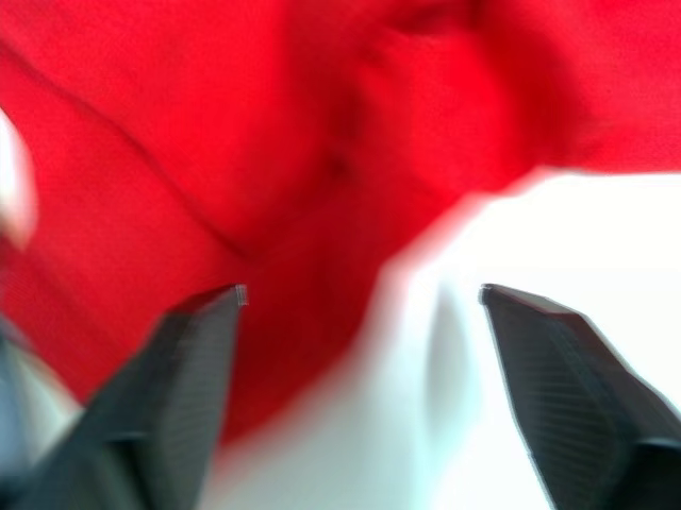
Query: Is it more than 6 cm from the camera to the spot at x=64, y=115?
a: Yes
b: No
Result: a
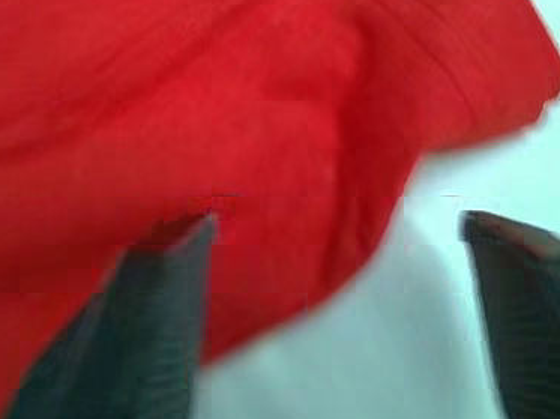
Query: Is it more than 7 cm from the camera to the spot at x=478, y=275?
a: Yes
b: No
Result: a
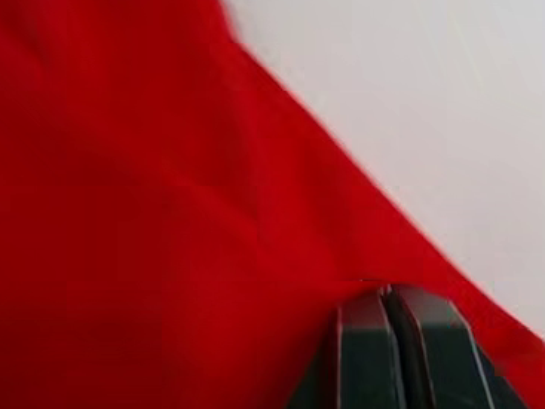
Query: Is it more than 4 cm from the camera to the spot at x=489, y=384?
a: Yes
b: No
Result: a
